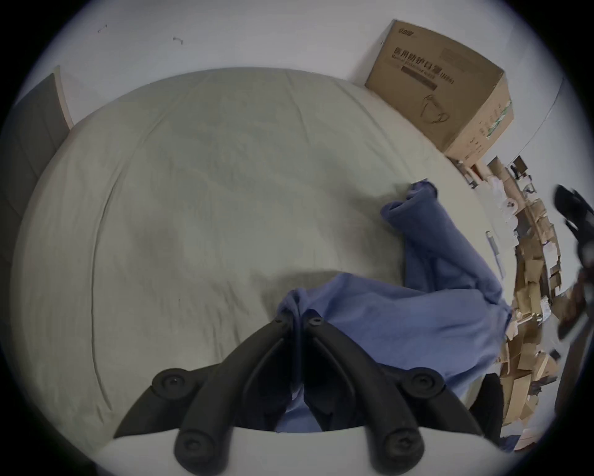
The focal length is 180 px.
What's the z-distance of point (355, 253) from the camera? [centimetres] about 16.8 cm
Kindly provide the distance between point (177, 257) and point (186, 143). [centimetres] about 16.9 cm
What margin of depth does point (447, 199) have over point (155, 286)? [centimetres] about 17.4 cm
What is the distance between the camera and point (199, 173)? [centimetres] about 17.1 cm
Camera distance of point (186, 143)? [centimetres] about 19.0 cm
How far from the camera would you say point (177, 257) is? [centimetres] about 12.8 cm
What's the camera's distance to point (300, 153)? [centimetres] about 22.1 cm
